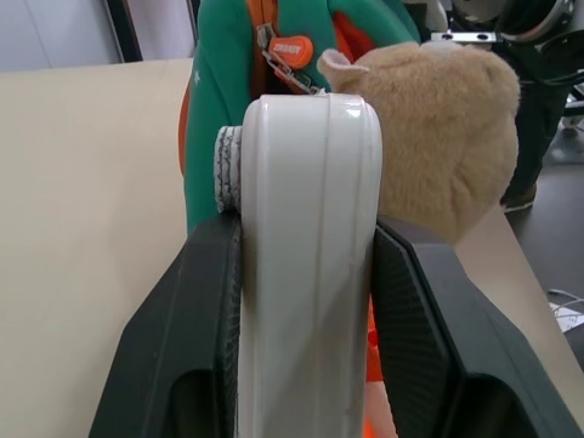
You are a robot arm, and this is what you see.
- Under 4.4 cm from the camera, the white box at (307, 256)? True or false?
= False.
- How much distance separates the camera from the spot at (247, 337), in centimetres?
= 9.4
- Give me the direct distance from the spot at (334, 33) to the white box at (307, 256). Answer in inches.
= 4.3
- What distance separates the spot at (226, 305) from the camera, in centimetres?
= 6.7
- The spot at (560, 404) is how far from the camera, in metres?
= 0.059
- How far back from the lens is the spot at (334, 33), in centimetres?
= 16.9
